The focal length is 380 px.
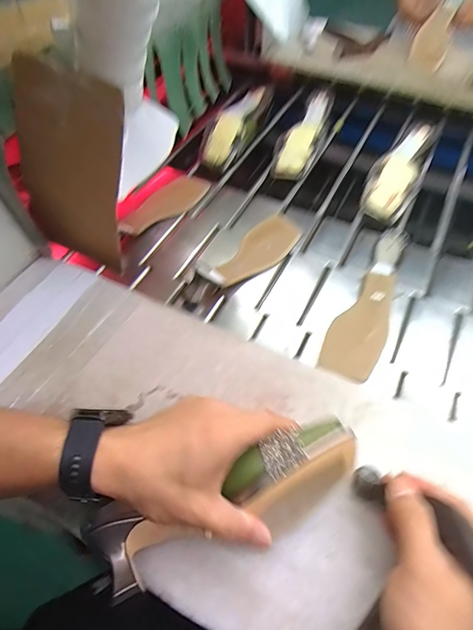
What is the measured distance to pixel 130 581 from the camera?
277mm

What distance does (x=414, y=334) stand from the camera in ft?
1.685

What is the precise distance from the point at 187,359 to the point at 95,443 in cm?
17.0

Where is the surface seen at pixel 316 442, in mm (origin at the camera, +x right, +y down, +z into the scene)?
(61, 96, 289)

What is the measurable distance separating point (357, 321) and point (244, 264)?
0.599 feet

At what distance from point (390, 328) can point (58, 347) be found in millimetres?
422

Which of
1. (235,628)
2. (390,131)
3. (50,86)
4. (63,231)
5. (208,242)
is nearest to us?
(235,628)

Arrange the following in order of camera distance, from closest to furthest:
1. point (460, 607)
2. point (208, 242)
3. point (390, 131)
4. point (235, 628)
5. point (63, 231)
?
point (460, 607) < point (235, 628) < point (63, 231) < point (208, 242) < point (390, 131)

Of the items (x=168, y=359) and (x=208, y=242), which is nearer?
(x=168, y=359)

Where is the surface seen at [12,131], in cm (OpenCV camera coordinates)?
(-24.3, -19.9, 41.4)

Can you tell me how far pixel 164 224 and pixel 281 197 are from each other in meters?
0.211

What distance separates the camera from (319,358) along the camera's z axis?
1.609 feet

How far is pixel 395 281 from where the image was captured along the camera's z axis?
1.813 ft

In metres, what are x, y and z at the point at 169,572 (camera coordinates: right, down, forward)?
(-0.057, 0.219, 0.325)

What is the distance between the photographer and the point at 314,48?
0.873 m

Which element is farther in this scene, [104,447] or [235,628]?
[235,628]

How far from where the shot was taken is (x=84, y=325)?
46.0 cm

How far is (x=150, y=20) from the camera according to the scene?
0.359 metres

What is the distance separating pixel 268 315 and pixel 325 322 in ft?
0.260

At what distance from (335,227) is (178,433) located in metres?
0.475

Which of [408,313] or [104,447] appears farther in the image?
[408,313]

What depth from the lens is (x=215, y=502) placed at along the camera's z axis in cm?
26.9

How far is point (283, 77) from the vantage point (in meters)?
0.882
